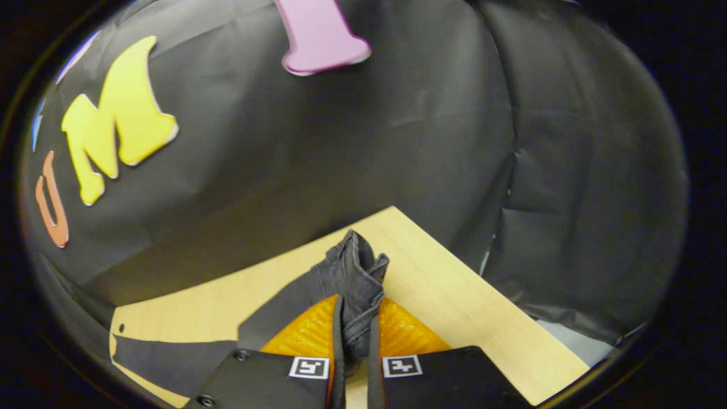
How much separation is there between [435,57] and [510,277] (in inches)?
33.73

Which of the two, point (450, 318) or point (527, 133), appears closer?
point (450, 318)

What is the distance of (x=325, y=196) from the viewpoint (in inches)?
15.76

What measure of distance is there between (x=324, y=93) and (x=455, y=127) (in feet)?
0.87

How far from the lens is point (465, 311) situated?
0.24m

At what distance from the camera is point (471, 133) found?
420 millimetres

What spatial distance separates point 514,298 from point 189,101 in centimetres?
119.3

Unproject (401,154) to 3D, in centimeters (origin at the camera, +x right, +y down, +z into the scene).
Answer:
(7.2, -10.5, 40.5)

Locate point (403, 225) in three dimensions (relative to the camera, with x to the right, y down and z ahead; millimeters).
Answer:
(77, 46, 425)

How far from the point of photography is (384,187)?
431 mm

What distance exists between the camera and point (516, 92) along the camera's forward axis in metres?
0.40

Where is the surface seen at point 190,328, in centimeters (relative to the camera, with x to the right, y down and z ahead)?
(-35.6, 29.8, 29.1)

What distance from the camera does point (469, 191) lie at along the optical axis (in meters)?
0.51

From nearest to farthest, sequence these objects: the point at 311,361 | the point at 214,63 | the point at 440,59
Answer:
1. the point at 311,361
2. the point at 214,63
3. the point at 440,59

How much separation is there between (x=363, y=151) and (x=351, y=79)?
0.468ft

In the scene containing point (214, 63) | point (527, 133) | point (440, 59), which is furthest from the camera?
point (527, 133)

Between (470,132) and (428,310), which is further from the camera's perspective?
(470,132)

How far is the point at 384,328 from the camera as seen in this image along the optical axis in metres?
0.10

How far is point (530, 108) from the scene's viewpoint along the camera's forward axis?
0.41 metres

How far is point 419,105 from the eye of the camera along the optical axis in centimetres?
36.3

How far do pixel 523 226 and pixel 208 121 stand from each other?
0.86m

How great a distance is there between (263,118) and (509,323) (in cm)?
47.0

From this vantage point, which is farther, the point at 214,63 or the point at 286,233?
the point at 286,233
